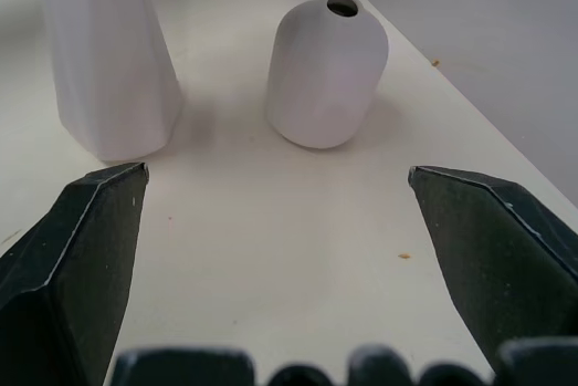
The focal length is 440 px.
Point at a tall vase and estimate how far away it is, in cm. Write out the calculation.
Pixel: (118, 94)
Opposite edges: (51, 48), (156, 16)
Span in pixels = √((156 − 51)² + (48 − 16)²) = 110 px
Real span ≈ 5.8 cm
Depth = focal length × real span ÷ span in pixels = 440 × 5.8 ÷ 110 = 23.2 cm
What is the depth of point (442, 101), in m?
0.343
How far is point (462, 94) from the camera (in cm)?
34.9
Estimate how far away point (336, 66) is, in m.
0.255
